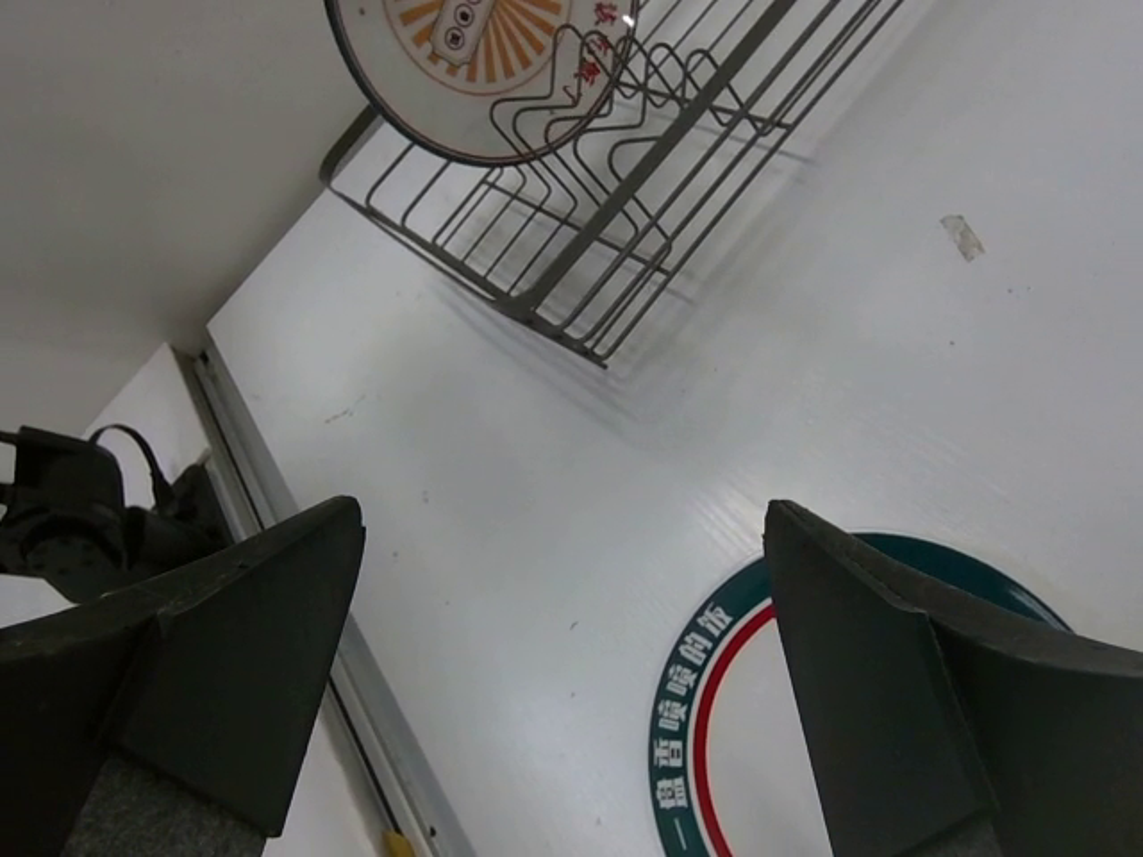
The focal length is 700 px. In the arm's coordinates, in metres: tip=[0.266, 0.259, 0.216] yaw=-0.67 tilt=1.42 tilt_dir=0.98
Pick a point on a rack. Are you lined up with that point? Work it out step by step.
Rack: pixel (613, 206)
Where the gripper would land if it went straight down: (796, 674)
Error right in the image: about -0.026 m
Error up in the image: about 0.185 m
Image right, in the arm's axes = (cos(yaw), sin(yaw)) = (cos(-0.67), sin(-0.67)) = (0.784, -0.621)
Image up, in the arm's axes = (-sin(yaw), cos(yaw)) = (0.621, 0.784)
Move = error right * image right + error up * image up = -0.026 * (0.784, -0.621) + 0.185 * (0.621, 0.784) = (0.095, 0.161) m
New position = tip + move = (0.266, 0.259) + (0.095, 0.161) = (0.361, 0.420) m
Distance to move = sqrt(0.095^2 + 0.161^2) = 0.187 m
Lined up (within 0.02 m)? 0.187 >= 0.02, so no
